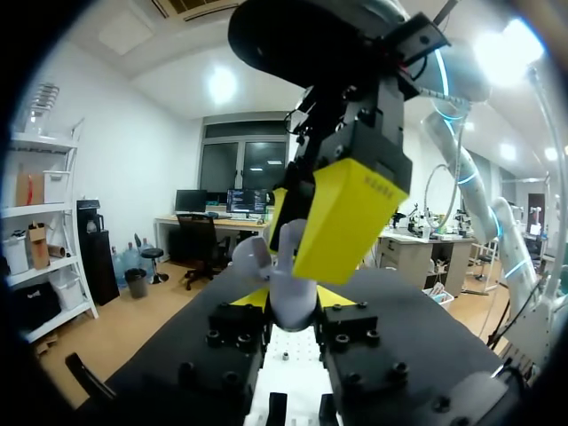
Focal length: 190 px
Find the distance between the case near (293, 298) and the camera.
[A] 0.04 m
[B] 0.08 m
[B]

I want to know how far the point at (258, 230) is from the camera.
[A] 3.66 m
[B] 2.15 m
[B]

How far off is the point at (185, 152) from whoever took this picture?
[A] 0.90 m
[B] 1.90 m
[C] 2.76 m
[D] 1.31 m
[C]

What's the range from the camera to the point at (193, 185)?
[A] 0.89 m
[B] 1.63 m
[C] 2.98 m
[C]

How far from the case near (293, 298) is the point at (178, 142)?
[A] 3.37 m
[B] 2.30 m
[A]

Let me check the distance from the point at (187, 165) to the point at (185, 152).
[A] 0.11 m
[B] 0.25 m
[B]

Could you work out the distance between the point at (142, 219) and the point at (429, 271)?
[A] 5.84 m
[B] 3.50 m
[C] 2.10 m
[B]

In the actual world, the point at (258, 230) is how far from the point at (193, 185)?
[A] 0.98 m
[B] 0.55 m
[C] 3.17 m
[D] 1.77 m
[D]

